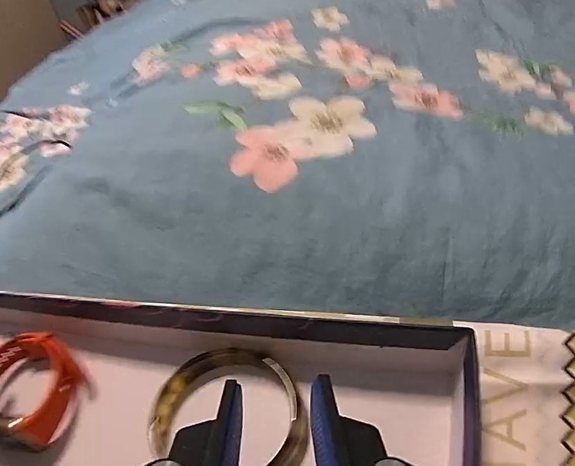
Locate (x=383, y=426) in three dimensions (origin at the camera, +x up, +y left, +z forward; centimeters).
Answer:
(-7.1, -3.6, 14.3)

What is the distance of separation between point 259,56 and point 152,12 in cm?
81.0

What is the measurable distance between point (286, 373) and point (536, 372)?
0.331 ft

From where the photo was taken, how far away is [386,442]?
138 millimetres

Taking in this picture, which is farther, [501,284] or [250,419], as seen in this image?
[501,284]

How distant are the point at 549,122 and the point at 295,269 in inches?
13.56

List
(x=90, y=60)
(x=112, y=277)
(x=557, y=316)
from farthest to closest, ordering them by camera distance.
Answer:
1. (x=90, y=60)
2. (x=112, y=277)
3. (x=557, y=316)

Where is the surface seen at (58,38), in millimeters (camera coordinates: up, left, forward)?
(1342, 1480, 2307)

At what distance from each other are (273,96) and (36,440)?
401mm

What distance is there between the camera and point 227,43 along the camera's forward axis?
59.5 centimetres

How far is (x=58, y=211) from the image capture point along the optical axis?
15.78 inches

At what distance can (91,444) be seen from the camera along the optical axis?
6.14 inches

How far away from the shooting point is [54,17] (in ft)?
7.355

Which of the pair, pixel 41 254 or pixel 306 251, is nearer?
pixel 306 251

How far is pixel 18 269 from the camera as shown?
1.240 feet

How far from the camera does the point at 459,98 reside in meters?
0.464

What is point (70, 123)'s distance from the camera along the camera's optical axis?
2.360 feet

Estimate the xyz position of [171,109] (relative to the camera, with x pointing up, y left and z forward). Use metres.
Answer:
(0.143, 0.130, 0.459)

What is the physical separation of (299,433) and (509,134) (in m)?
0.378

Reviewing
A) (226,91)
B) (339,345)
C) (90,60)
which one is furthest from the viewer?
(90,60)

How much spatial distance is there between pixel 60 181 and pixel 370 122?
34.4 cm

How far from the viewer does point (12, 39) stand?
1971 mm

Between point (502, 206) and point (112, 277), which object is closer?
point (502, 206)
